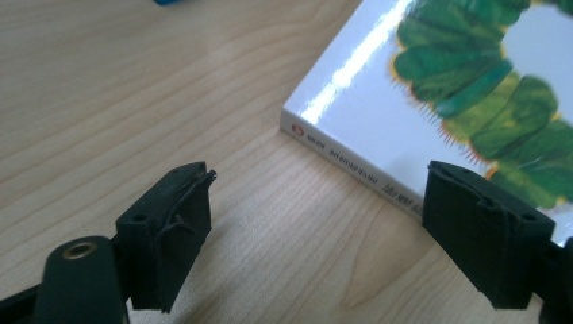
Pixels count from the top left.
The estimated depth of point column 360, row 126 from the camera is thirteen centimetres.
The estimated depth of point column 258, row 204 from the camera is twelve centimetres.
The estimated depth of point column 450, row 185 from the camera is eight centimetres.
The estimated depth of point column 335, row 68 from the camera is fourteen centimetres.
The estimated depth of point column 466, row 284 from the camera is eleven centimetres.
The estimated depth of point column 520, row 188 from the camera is twelve centimetres.
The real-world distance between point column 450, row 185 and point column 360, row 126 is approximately five centimetres.
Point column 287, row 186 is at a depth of thirteen centimetres.
